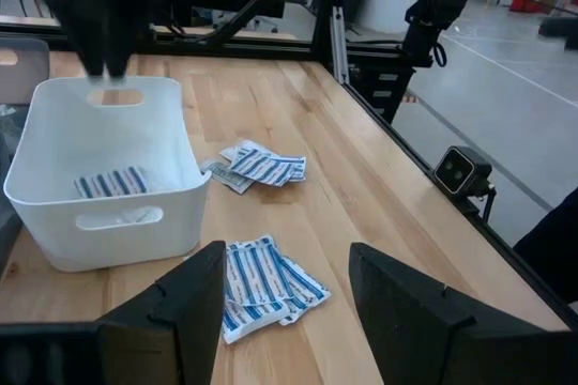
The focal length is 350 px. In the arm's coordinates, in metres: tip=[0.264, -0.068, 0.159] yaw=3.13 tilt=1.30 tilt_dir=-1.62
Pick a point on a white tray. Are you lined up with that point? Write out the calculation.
White tray: at (43, 140)
Spot straight below the gripper: below the image
Offset right in the image ≈ -0.198 m
Offset up in the image ≈ 0.207 m
Image right, in the arm's axes = (cos(yaw), sin(yaw)) = (cos(3.13), sin(3.13)) = (-1.000, 0.012)
Image up, in the arm's axes = (-sin(yaw), cos(yaw)) = (-0.012, -1.000)
Move = offset right × image right + offset up × image up = -0.198 × (-1.000, 0.012) + 0.207 × (-0.012, -1.000) = (0.196, -0.209) m
Target = tip + move = (0.264, -0.068) + (0.196, -0.209) = (0.460, -0.277) m
Distance to move = √(0.196² + (-0.209)²) = 0.287 m
Lined up (within 0.02 m)? 0.287 ≥ 0.02, so no
